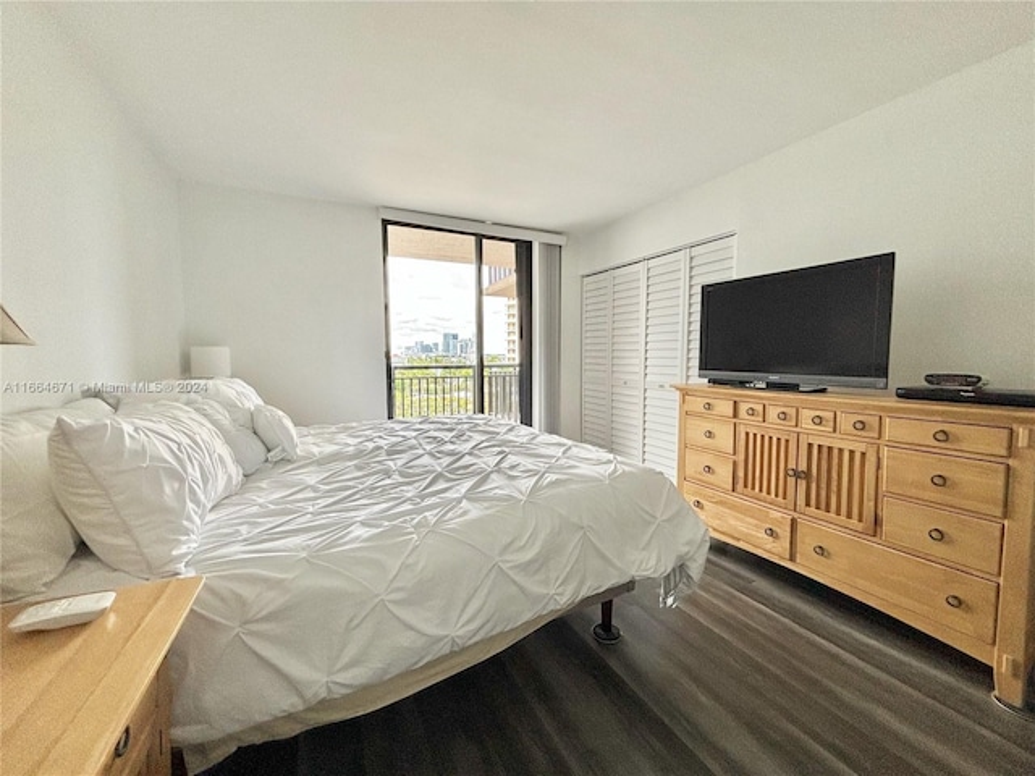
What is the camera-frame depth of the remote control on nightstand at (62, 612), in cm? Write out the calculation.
Edge pixels: (8, 624), (113, 603)
Real size across the line of sight ≈ 20.0 cm
Apparent size = √((113 − 8)² + (624 − 603)²) = 107 px
Focal length ≈ 420 px
Distance from the camera = focal length × real size ÷ apparent size = 420 × 20.0 ÷ 107 = 78.5 cm
